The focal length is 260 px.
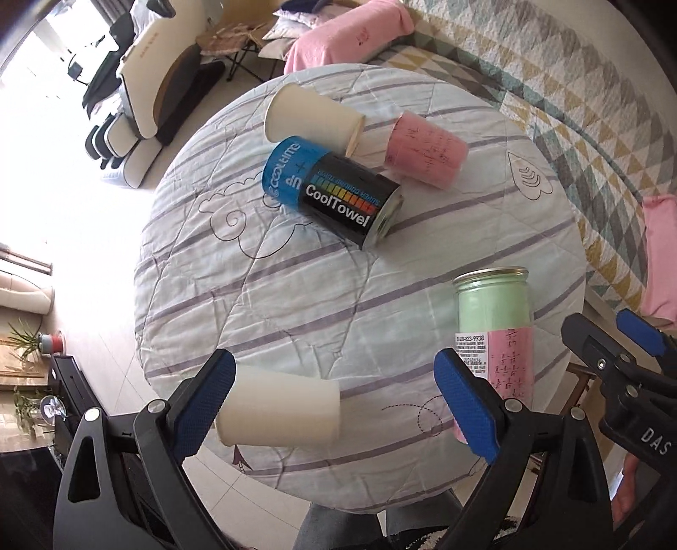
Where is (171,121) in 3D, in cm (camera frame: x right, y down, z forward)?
(-100.8, -98.0, 117.9)

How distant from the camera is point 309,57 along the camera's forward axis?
0.594 m

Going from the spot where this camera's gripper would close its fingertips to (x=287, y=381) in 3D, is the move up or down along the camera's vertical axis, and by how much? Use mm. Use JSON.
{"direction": "down", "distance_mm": 40}

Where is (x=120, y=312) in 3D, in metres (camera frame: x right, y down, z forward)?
(-1.157, 0.186, 1.071)

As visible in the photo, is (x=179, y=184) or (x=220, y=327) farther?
(x=179, y=184)

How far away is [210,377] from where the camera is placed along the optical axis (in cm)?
8.9

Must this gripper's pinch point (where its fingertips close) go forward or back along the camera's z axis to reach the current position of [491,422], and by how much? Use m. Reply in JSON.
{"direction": "back", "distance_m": 0.070}

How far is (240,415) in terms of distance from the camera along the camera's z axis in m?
0.152

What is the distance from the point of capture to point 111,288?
1.110 metres

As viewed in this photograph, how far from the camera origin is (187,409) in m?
0.070

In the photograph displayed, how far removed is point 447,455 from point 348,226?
0.736ft

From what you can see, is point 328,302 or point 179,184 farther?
point 179,184

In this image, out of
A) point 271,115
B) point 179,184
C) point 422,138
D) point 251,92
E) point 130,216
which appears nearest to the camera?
point 422,138

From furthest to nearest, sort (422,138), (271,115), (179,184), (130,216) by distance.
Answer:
(130,216) → (179,184) → (271,115) → (422,138)

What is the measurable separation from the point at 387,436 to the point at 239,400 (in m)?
0.130

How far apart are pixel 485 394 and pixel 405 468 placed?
6.83 inches

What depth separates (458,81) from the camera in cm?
68.9

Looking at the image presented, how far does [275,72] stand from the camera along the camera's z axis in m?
1.250

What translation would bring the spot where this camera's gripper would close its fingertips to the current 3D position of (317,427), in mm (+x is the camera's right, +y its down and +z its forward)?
(-10, 67, 28)

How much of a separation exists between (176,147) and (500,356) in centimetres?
176.8

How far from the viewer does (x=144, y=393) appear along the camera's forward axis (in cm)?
95.6

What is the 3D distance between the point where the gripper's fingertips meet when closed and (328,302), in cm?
9.9

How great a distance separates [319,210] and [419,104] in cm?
21.7

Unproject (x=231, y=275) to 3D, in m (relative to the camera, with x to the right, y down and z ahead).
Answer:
(-0.099, -0.003, 0.244)

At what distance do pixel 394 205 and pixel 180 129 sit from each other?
176.7cm

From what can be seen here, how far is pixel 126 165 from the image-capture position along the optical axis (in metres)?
1.057

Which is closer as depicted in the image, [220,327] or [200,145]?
[220,327]
